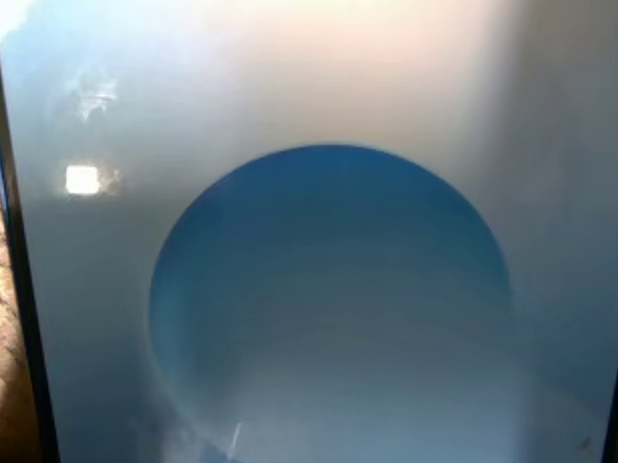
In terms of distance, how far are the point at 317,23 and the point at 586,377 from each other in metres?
0.053

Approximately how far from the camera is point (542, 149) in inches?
2.76

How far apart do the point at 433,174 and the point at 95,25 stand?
38mm

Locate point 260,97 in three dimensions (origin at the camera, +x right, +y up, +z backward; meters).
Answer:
(-0.005, 0.014, -0.069)

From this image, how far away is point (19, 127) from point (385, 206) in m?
0.040

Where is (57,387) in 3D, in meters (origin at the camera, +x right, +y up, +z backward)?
(-0.031, -0.019, -0.080)

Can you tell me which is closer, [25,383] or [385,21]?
[385,21]

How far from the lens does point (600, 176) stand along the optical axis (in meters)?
0.071

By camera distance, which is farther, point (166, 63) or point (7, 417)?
point (7, 417)

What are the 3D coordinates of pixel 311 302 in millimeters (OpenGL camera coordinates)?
(0, -8, -76)

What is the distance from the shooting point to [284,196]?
0.072 metres

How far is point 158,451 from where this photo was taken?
0.271 ft

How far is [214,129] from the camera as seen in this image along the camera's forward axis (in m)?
0.070

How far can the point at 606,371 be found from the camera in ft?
0.258

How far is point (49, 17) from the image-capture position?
0.067 meters

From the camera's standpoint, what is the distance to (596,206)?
7.2 centimetres

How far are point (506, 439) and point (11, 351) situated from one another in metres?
0.067

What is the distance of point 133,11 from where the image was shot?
6.6 cm

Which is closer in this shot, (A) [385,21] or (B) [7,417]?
(A) [385,21]

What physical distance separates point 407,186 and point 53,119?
0.038 metres

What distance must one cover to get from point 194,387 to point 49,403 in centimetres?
1.9
